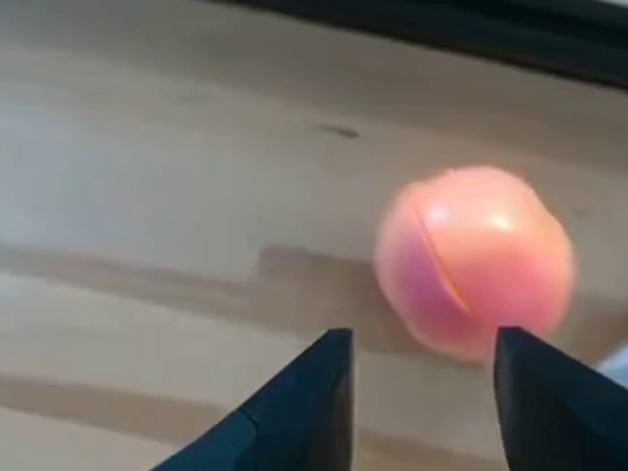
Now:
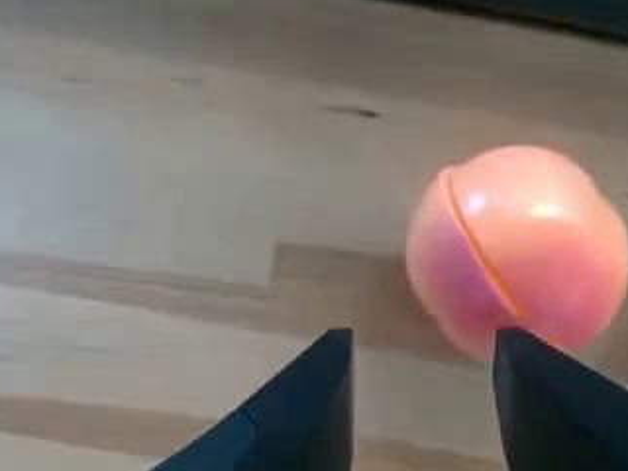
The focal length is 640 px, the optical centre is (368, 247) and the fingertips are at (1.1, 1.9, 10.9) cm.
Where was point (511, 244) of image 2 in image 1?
[467, 254]
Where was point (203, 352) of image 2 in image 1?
[191, 341]
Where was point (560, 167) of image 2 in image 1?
[512, 186]
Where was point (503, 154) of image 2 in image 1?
[463, 172]
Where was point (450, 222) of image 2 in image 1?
[415, 232]
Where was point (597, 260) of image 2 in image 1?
[544, 270]
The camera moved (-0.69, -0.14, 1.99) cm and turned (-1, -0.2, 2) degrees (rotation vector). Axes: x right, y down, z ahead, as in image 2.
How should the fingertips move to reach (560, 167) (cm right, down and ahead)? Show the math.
In image 1: (512, 186)
Lens distortion: small
Without the rotation = (512, 186) rotated by (1, 0.2, -2) degrees = (512, 170)
Disparity in x = 512 − 560 = -48 px
Pixels from centre = 512 − 368 = 144 px
Depth = (focal length × move right − pixels from centre × move ahead) / disparity = (640 × (-0.69) − 144 × 1.99) / (-48) = (-441.6 − 286.56) / (-48) = -728.16 / (-48) = 15.2 cm
Right of the camera = (x − centre x) × depth / focal length = (560 − 368) × 15.2 / 640 = 4.6 cm
Down from the camera = (y − centre y) × depth / focal length = (167 − 247) × 15.2 / 640 = -1.9 cm
Offset = (right, down, depth) − fingertips = (4.6, -1.9, 15.2) − (1.1, 1.9, 10.9) = (3.5, -3.8, 4.3) cm
Between the fingers? no
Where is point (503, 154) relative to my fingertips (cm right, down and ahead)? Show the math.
In image 1: (463, 172)
Lens distortion: small
Without the rotation = (463, 172) rotated by (1, 0.2, -2) degrees = (463, 157)
Disparity in x = 463 − 503 = -40 px
Pixels from centre = 463 − 368 = 95 px
Depth = (focal length × move right − pixels from centre × move ahead) / disparity = (640 × (-0.69) − 95 × 1.99) / (-40) = (-441.6 − 189.05) / (-40) = -630.65 / (-40) = 15.8 cm
Right of the camera = (x − centre x) × depth / focal length = (503 − 368) × 15.8 / 640 = 3.3 cm
Down from the camera = (y − centre y) × depth / focal length = (154 − 247) × 15.8 / 640 = -2.3 cm
Offset = (right, down, depth) − fingertips = (3.3, -2.3, 15.8) − (1.1, 1.9, 10.9) = (2.2, -4.2, 4.9) cm
Between the fingers? no
